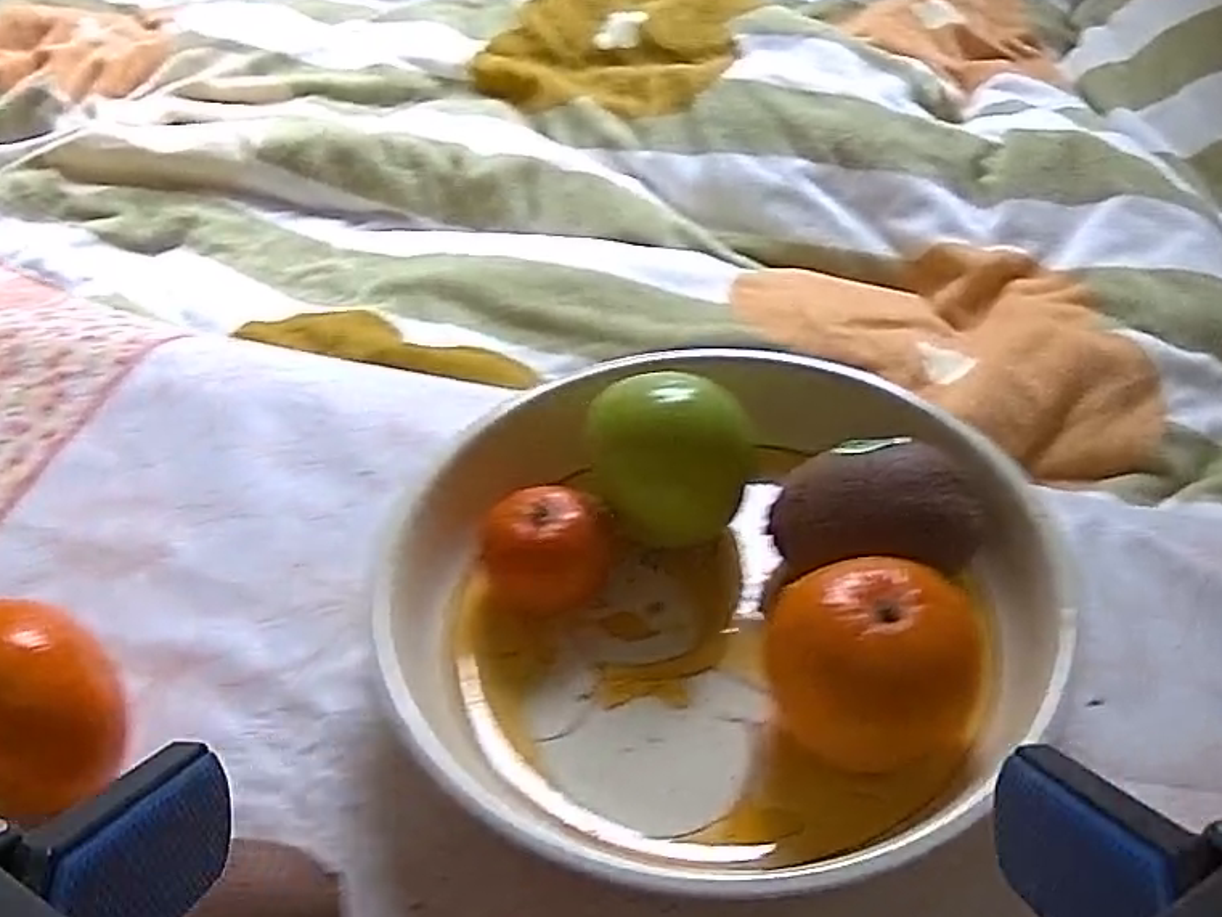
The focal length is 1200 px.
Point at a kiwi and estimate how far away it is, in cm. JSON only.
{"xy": [879, 506], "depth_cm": 33.5}
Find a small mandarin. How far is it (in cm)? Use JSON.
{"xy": [546, 546], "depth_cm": 34.4}
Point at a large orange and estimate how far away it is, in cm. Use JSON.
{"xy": [875, 667], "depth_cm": 29.0}
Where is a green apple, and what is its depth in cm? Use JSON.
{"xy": [670, 458], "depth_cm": 35.3}
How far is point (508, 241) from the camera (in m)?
0.83
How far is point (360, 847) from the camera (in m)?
0.31
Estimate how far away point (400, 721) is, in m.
0.30
